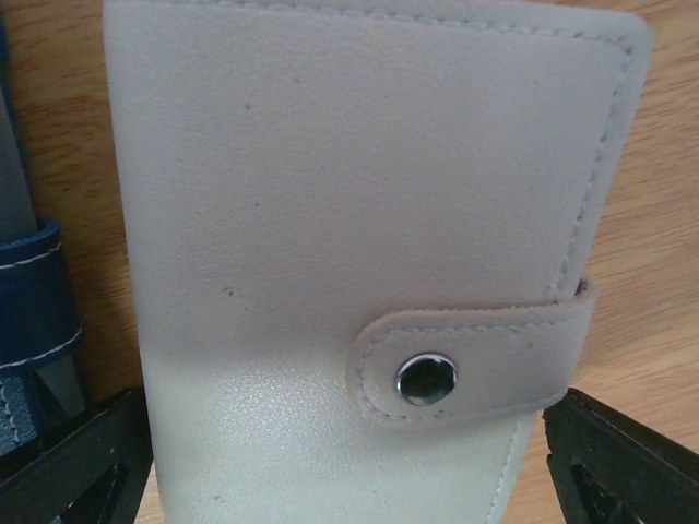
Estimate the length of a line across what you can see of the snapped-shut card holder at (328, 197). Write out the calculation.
Physical size ≈ 6.7 cm
Edge pixels: (130, 262), (585, 262)
Size in pixels = 585 - 130 = 455 px
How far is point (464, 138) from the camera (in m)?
0.06
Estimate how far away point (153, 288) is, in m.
0.06
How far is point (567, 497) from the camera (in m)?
0.08
